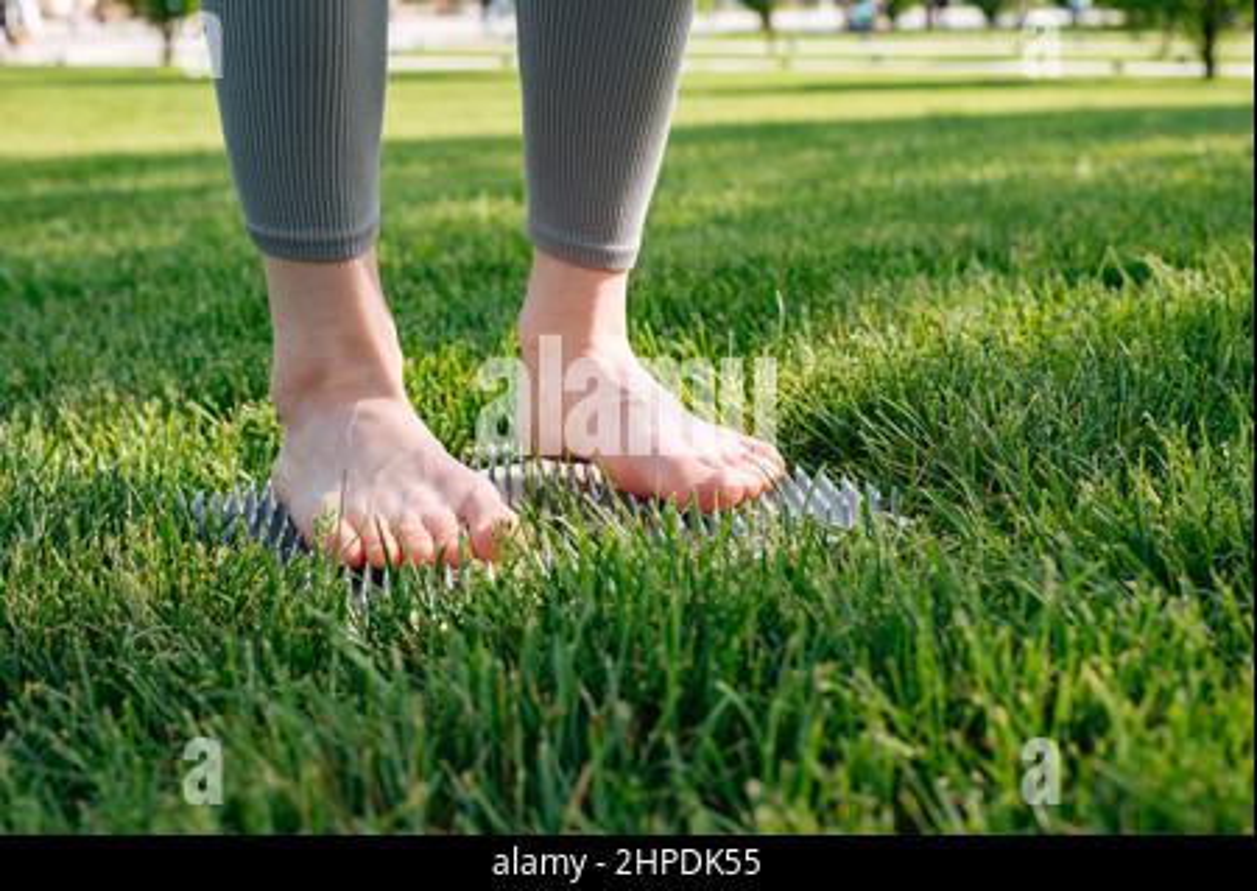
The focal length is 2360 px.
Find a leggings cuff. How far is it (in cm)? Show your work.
Location: (314, 244)
Endpoints: (255, 244), (372, 244)
Size in the image = 372 - 255 = 117 px
Physical size ≈ 8.3 cm
Distance = focal length × physical size / size in the image = 2360 × 8.3 / 117 = 167.4 cm
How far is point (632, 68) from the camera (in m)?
1.74
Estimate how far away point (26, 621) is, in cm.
141.7
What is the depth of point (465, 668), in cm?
128.8
